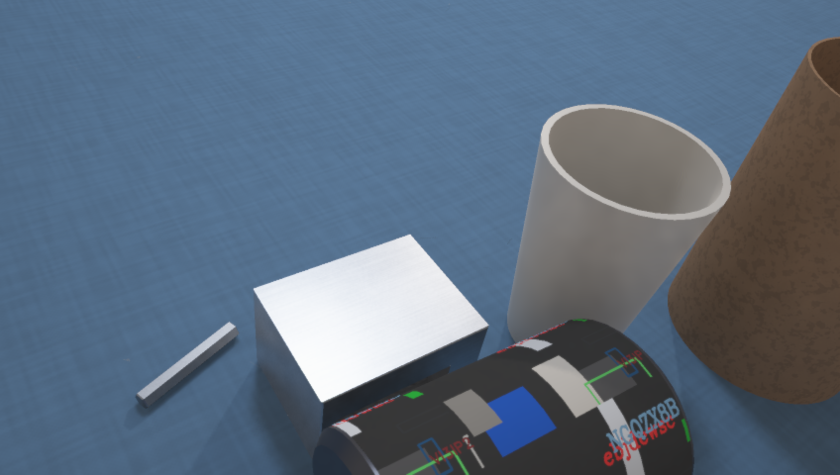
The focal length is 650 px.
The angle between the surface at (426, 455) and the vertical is 87 degrees.
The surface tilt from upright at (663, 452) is 43 degrees.
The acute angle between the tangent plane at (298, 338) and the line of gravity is 90 degrees.
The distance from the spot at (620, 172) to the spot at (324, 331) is 0.15 m.
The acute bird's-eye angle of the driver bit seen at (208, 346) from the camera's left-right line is 55 degrees.
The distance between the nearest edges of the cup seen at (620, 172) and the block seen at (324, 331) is 0.03 m.
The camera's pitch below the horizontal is 42 degrees.
